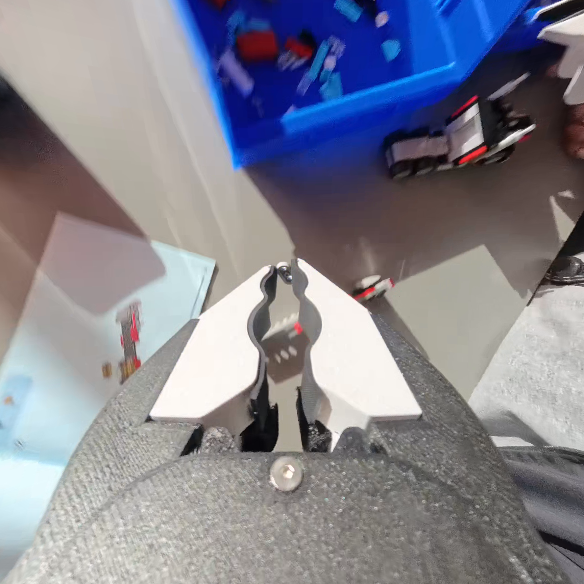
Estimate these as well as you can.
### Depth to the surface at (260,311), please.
10 cm

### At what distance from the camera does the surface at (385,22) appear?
25 cm

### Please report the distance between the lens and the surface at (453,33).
21 cm

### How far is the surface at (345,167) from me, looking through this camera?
26 cm

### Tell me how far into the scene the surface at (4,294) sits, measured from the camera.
20 cm

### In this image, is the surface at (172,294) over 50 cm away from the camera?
nope

